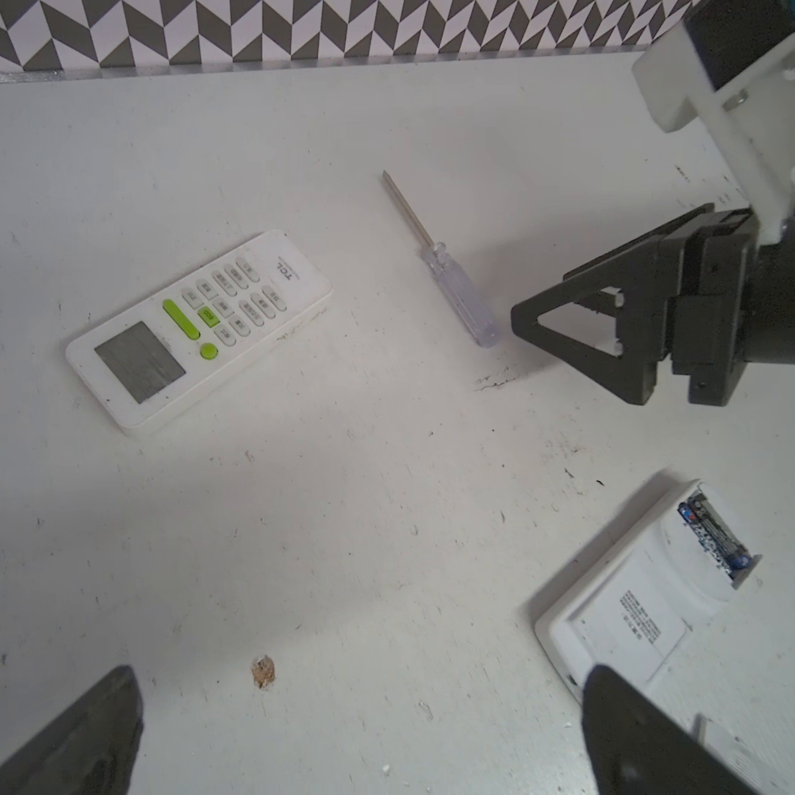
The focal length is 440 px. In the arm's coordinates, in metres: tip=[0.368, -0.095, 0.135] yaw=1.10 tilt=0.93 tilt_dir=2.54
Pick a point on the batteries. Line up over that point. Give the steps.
Batteries: pixel (714, 537)
Where the gripper would land: (296, 674)
Gap right in the image: about 0.236 m
Gap up in the image: about 0.063 m
Image right, in the arm's axes = (cos(yaw), sin(yaw)) = (cos(1.10), sin(1.10)) = (0.454, 0.891)
Image up, in the arm's axes = (-sin(yaw), cos(yaw)) = (-0.891, 0.454)
Move = gap right * image right + gap up * image up = 0.236 * (0.454, 0.891) + 0.063 * (-0.891, 0.454) = (0.051, 0.239) m
Target = tip + move = (0.368, -0.095) + (0.051, 0.239) = (0.419, 0.144) m
Distance to move = sqrt(0.051^2 + 0.239^2) = 0.244 m
Lined up before moving (within 0.02 m)? 0.244 >= 0.02, so no
